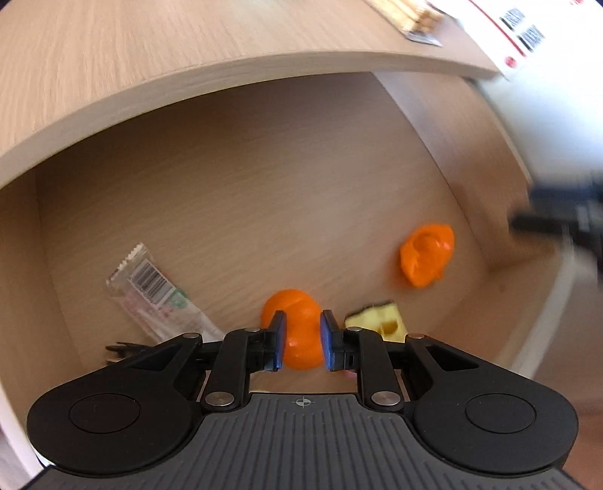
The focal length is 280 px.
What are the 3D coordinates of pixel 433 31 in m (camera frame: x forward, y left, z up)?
(0.195, -0.144, 0.219)

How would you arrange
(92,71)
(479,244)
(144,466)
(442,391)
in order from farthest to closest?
(479,244) > (92,71) > (442,391) > (144,466)

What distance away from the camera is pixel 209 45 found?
0.111 meters

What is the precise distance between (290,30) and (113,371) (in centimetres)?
18.4

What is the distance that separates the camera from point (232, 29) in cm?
11.8

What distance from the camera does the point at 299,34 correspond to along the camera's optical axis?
13.1 cm

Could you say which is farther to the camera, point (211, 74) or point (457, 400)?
point (211, 74)

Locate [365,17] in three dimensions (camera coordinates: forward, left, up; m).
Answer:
(0.163, -0.058, 0.182)

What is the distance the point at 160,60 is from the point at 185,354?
128 millimetres

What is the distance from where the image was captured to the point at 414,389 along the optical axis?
7.3 cm

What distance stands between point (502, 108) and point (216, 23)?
334mm

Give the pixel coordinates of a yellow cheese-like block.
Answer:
(381, 320)

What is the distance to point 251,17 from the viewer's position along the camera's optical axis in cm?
12.5

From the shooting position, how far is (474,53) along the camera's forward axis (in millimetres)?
218

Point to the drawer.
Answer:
(263,188)

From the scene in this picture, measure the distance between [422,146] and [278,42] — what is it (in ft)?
0.841

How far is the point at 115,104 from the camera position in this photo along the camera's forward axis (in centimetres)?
9.7

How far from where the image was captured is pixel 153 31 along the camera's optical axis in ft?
0.342

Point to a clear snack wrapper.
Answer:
(158, 297)

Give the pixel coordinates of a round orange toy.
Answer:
[297,332]

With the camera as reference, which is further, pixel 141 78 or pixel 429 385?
pixel 141 78
